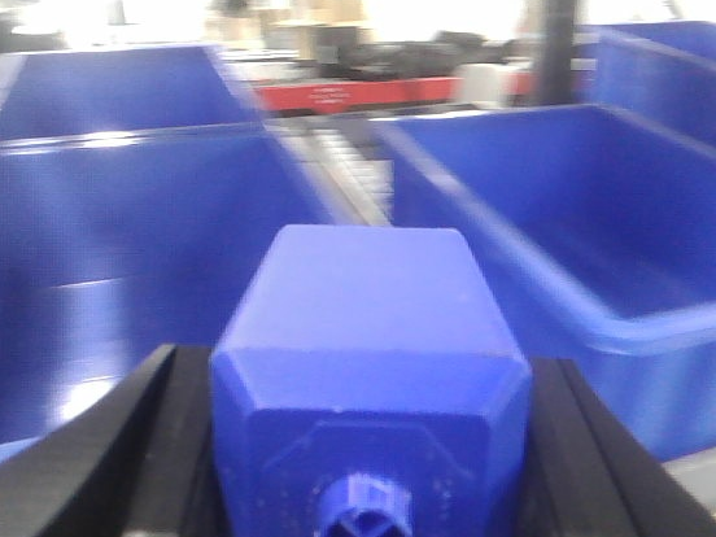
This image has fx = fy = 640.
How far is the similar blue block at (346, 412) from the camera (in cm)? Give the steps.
Real size ~ 4.2 cm
Opposite edges: (214, 412), (525, 412)
Size in pixels = 525 - 214 = 311 px
Depth = focal length * real size / size in pixels = 640 * 4.2 / 311 = 8.6 cm
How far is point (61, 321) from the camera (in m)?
0.667
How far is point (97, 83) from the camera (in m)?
1.197
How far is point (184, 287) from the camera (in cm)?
76.0
